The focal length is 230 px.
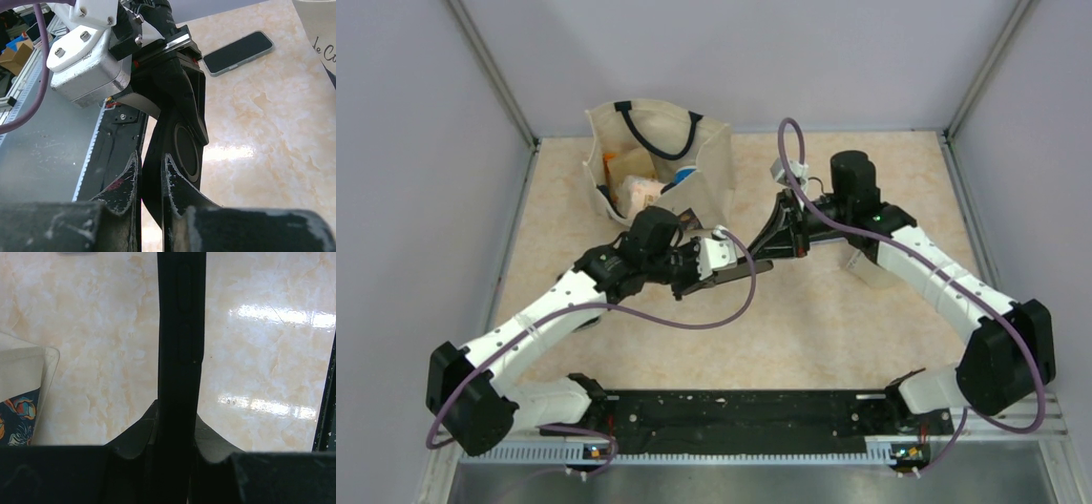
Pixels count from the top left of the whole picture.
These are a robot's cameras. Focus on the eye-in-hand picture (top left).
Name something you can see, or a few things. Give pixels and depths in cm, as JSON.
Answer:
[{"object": "case", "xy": [184, 141], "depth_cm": 20.7}]

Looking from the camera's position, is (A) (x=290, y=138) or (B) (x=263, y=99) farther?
(B) (x=263, y=99)

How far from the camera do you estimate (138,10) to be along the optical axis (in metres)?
0.184

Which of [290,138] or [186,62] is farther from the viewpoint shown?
[290,138]

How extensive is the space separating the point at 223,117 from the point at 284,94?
122 mm

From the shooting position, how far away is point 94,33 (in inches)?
4.63

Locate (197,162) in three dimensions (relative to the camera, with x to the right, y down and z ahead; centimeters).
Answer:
(2.9, 3.5, 21.9)

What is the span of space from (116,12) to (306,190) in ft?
1.197

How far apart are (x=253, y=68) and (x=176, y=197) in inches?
19.00

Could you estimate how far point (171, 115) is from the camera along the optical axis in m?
0.198

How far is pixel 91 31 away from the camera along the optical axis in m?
0.121

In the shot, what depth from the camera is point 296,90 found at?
17.20 inches

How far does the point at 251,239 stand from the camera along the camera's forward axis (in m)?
0.032

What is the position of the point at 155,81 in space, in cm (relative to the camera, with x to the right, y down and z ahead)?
(-1.0, -3.3, 16.7)

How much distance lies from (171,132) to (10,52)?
231.5 cm

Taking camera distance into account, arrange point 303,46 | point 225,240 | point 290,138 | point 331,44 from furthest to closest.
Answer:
1. point 303,46
2. point 290,138
3. point 331,44
4. point 225,240

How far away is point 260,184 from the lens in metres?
0.370

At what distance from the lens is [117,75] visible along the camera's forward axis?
120 millimetres
